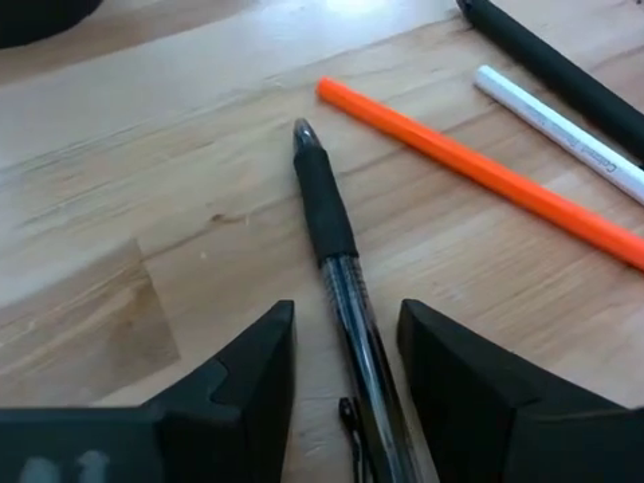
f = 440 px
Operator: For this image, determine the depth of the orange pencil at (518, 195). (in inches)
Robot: around 4.8 in
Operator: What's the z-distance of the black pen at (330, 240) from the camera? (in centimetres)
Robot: around 11.1 cm
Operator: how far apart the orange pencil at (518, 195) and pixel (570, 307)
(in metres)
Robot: around 0.033 m
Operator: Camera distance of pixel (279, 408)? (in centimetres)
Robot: around 7.9 cm
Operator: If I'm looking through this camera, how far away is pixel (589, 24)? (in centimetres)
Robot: around 17.0 cm
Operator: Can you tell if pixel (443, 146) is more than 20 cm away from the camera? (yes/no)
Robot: no
